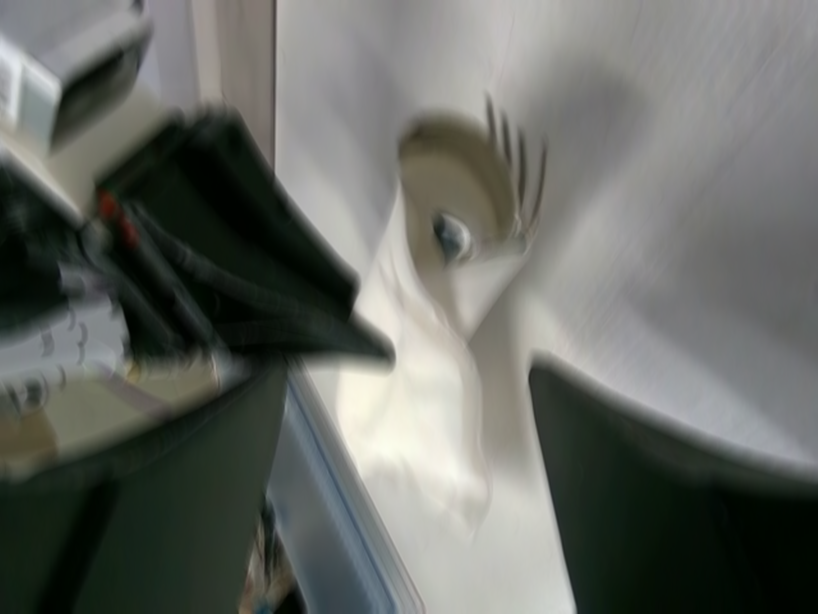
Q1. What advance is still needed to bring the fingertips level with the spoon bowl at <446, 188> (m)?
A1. 0.070 metres.

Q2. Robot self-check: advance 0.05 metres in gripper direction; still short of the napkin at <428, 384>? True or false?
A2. False.

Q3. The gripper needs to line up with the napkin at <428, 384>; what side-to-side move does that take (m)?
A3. Right by 0.009 metres.

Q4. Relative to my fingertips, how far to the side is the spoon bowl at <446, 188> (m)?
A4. Right by 0.015 metres.

